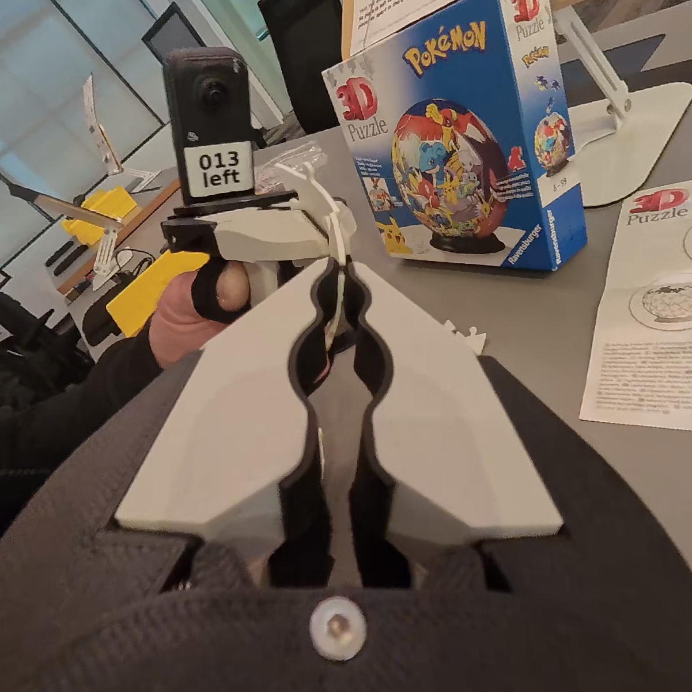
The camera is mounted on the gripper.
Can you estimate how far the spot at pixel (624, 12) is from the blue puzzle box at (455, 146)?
251.2 cm.
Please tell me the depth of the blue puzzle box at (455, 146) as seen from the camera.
34.7 cm.
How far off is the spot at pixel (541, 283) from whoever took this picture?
36.6 cm.
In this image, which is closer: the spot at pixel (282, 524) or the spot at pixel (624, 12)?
The spot at pixel (282, 524).
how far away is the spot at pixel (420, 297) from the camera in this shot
44.6 cm.
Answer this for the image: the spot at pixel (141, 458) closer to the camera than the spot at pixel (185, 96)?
Yes.
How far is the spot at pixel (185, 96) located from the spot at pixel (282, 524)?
24.7 cm.
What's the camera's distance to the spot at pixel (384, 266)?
52.2 cm.
